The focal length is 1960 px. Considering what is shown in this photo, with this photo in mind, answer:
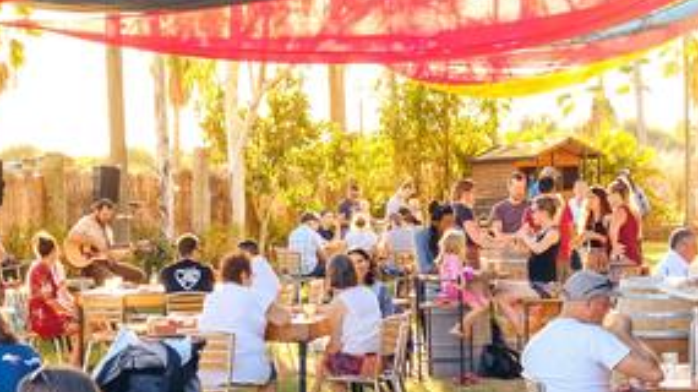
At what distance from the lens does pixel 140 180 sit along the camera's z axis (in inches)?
1316

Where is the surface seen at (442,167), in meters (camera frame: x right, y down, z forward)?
(1.60, -0.48, 34.04)

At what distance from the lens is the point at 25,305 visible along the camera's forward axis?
1615 cm

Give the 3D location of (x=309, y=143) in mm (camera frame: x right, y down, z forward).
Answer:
(-676, -905, 33808)

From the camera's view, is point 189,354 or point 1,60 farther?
point 1,60

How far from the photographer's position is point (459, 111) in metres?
34.1

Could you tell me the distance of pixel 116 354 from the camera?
29.3 feet

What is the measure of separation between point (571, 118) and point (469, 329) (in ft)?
169

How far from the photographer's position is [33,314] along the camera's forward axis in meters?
15.4

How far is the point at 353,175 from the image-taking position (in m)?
34.0

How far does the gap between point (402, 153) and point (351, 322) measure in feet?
69.4

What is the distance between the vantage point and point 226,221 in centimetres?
3633

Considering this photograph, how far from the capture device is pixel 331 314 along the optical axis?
12.7m

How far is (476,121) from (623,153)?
619 cm

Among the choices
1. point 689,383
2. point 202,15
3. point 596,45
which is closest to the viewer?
point 689,383

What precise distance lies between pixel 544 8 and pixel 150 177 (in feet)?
72.5

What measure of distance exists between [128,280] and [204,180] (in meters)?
15.3

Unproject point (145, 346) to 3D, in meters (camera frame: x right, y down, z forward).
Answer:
(-0.94, 0.69, 8.98)

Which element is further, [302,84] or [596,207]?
[302,84]

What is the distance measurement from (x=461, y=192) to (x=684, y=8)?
6.29 m

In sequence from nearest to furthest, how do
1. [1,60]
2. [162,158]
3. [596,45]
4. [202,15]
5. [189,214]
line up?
[202,15] → [596,45] → [162,158] → [189,214] → [1,60]

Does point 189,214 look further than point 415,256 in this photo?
Yes

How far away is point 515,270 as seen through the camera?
18062 millimetres
